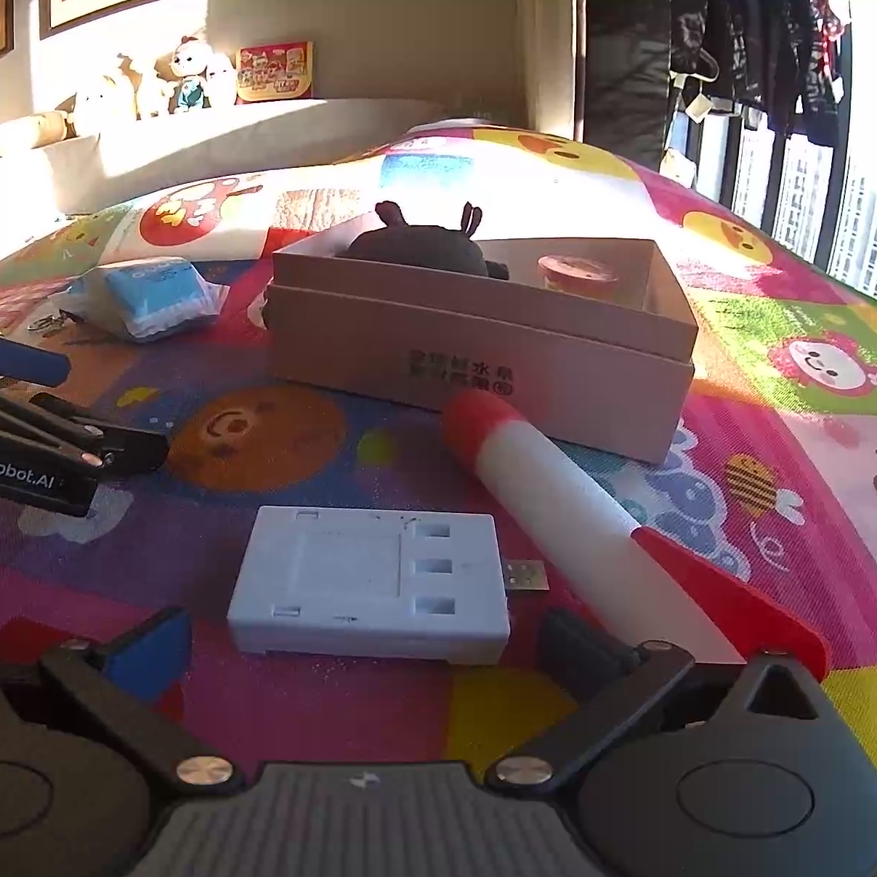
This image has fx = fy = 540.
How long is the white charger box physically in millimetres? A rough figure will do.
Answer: 76 millimetres
